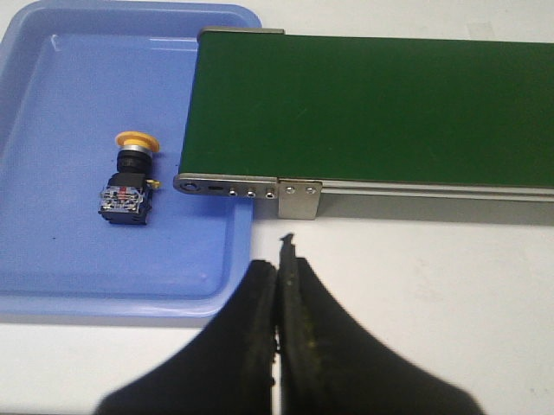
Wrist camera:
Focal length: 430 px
Input: Quick one: in the hand's frame, is the blue tray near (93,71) up or down from the tool line, and how far?
Output: About 3.2 cm up.
Input: How far away along the pointing direction is the round yellow-orange cap from the gripper fingertips?
Output: 26.9 cm forward.
Input: The blue tray: left or right of the hand?
Output: Going by the photo, left.
Input: Is the metal bracket near (299,194) positioned less than 17 cm from the arm's fingertips?
Output: no
Input: In the approach direction, what's the distance between the fingertips and the blue tray?
Output: 36.2 cm ahead.
Input: Is the gripper's aim off the round yellow-orange cap by no more than 5 cm?
Output: no
